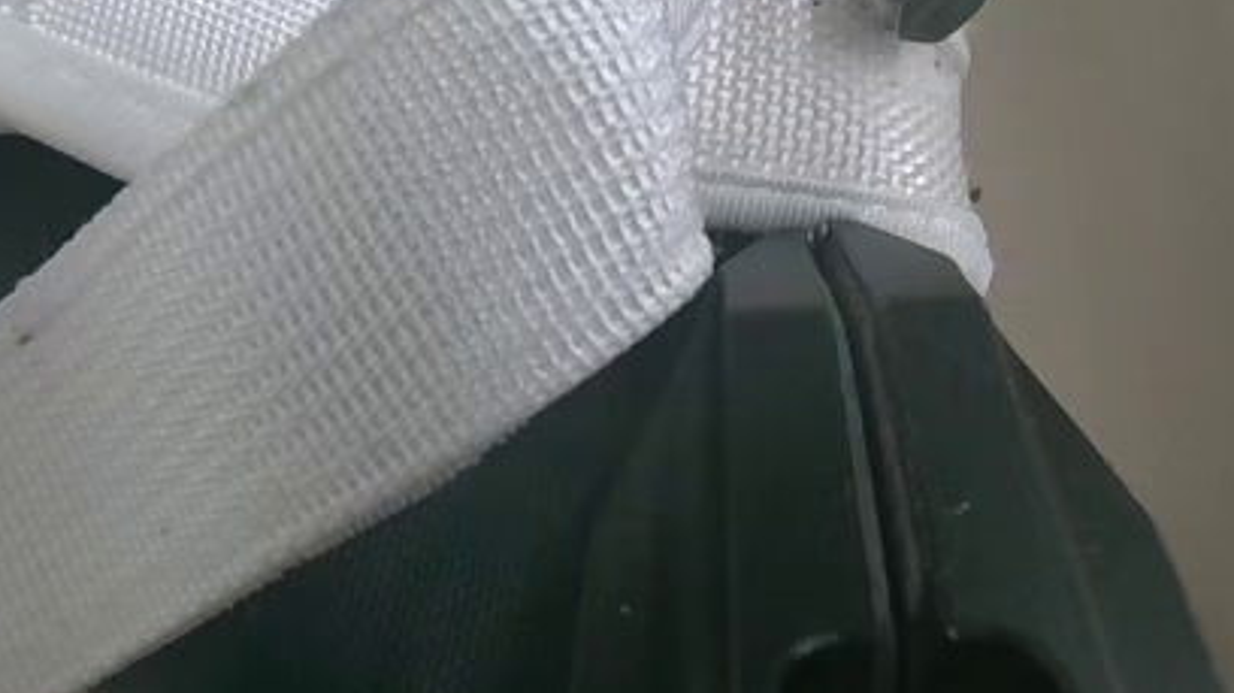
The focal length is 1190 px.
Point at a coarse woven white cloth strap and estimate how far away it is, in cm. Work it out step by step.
Location: (430, 222)
Endpoints: (85, 231), (333, 536)
Size in pixels = √((333 - 85)² + (536 - 231)²) = 393 px
Actual size ≈ 2.4 cm
Depth = focal length · actual size / size in pixels = 1190 · 2.4 / 393 = 7.3 cm
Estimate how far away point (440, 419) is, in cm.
6.6
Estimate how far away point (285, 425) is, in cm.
7.1
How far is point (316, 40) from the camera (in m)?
0.069
